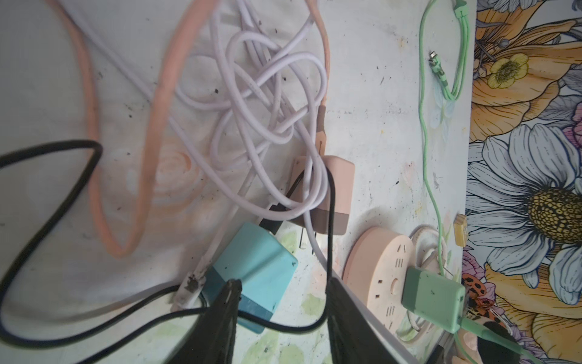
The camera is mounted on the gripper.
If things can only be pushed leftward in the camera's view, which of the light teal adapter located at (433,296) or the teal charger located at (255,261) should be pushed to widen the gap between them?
the teal charger

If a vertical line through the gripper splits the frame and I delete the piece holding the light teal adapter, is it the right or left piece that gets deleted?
right

